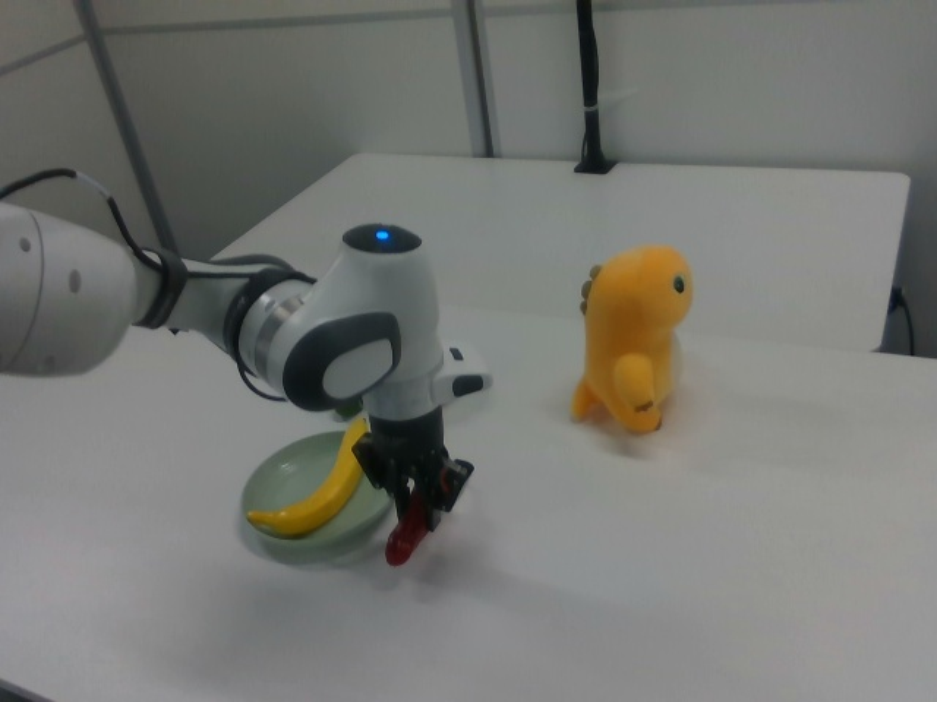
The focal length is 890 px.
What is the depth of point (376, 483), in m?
0.964
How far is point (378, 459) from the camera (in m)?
0.963
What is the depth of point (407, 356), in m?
0.809
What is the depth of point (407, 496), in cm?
98.2
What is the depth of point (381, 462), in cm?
97.4
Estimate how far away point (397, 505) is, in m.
0.972
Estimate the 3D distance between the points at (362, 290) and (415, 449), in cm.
20.0
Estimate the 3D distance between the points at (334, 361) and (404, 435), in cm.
15.9
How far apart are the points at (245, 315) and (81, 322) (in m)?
0.205
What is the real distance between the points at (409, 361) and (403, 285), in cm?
8.1
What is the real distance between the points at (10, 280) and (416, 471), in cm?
46.8
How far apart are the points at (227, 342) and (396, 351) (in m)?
0.151
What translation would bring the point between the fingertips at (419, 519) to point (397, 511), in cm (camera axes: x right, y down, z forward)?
-2.4, -1.1, -0.9
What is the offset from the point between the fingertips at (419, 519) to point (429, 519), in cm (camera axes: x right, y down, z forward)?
1.3, -0.5, -2.7
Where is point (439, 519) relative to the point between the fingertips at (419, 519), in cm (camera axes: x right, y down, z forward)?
2.3, -0.4, -2.2
